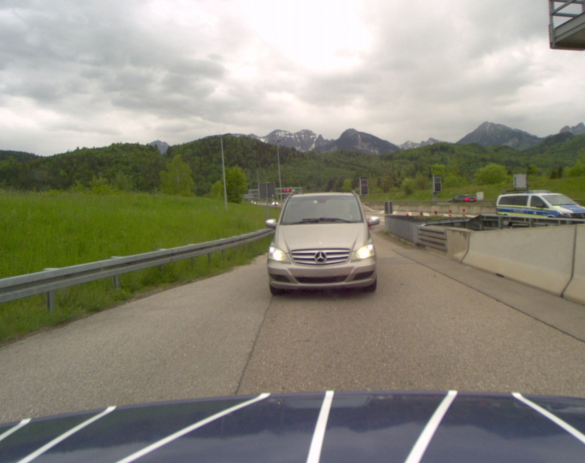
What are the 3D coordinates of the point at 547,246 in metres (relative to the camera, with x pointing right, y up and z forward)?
(4.40, -0.26, 5.82)

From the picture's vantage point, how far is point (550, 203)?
54.4 feet

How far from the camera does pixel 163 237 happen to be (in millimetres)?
13676

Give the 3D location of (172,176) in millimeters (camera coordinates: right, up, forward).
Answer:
(-18972, 9209, 61527)

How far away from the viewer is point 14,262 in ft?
26.1

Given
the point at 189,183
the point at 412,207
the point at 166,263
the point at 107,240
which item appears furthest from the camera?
the point at 189,183

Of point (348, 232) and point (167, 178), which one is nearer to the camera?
point (348, 232)

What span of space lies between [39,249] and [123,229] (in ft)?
11.6

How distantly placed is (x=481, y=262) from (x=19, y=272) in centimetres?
947

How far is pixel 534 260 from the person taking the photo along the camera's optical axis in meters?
6.10

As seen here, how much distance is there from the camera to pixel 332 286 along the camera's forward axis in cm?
583

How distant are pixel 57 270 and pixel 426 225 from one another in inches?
452

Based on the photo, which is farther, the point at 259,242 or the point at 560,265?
the point at 259,242

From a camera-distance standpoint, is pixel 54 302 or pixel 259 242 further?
pixel 259 242

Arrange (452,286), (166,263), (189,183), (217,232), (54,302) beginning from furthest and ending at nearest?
(189,183), (217,232), (166,263), (452,286), (54,302)

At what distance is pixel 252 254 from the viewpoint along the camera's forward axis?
12686 mm

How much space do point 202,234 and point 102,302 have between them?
8989 millimetres

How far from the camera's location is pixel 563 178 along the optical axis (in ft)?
184

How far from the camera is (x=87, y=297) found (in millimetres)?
7136

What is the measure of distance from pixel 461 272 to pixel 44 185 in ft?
129

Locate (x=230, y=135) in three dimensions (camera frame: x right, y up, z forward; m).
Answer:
(-4.39, 7.18, 27.45)

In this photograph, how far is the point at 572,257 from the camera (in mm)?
5218

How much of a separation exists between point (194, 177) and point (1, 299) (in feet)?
199
